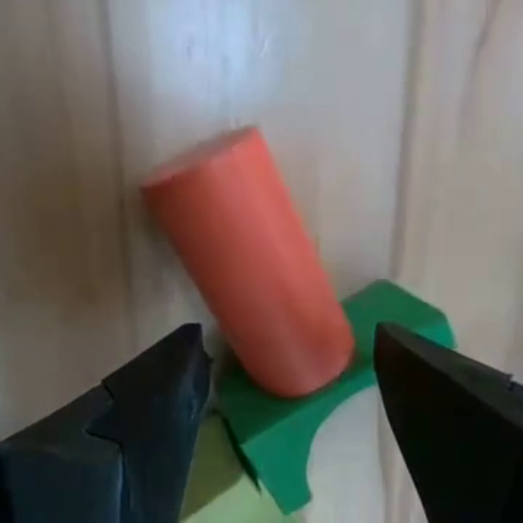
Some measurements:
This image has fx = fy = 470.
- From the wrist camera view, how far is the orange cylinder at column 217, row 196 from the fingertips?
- Distance is 1.6 inches.
